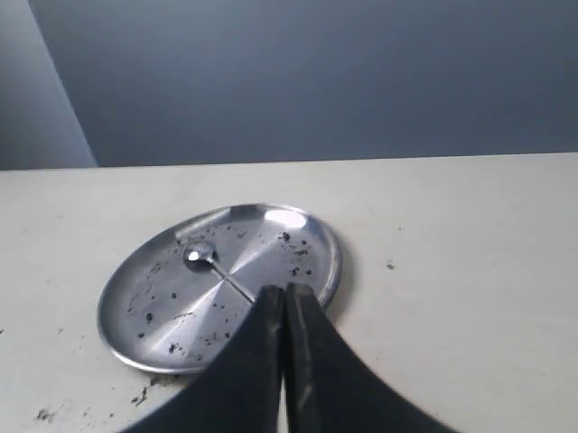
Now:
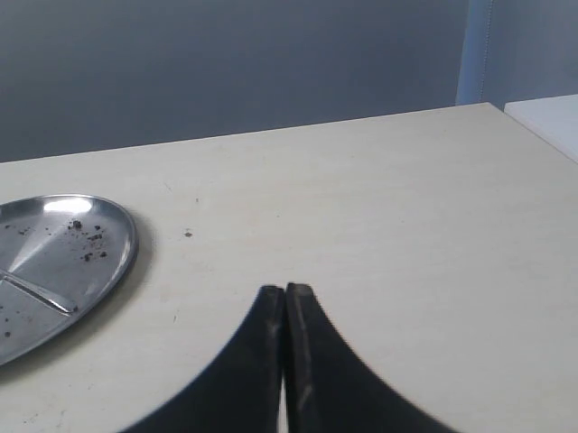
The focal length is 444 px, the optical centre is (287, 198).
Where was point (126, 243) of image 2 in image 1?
[331, 265]
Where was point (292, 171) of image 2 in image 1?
[510, 211]
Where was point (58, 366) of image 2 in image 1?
hidden
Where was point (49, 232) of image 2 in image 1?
[262, 239]
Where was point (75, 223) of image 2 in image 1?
[284, 234]
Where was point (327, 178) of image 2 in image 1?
[557, 226]
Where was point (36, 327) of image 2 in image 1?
hidden
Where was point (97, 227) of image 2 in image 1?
[304, 242]
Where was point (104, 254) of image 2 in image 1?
[309, 272]
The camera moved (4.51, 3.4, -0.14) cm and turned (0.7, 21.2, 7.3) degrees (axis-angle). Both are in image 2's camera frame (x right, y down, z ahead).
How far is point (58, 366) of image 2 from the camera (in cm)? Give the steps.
In image 1: hidden, so can't triangulate
Depth by eye ≈ 33.3 cm
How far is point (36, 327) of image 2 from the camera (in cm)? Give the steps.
In image 1: hidden, so can't triangulate
Depth by eye ≈ 36.8 cm
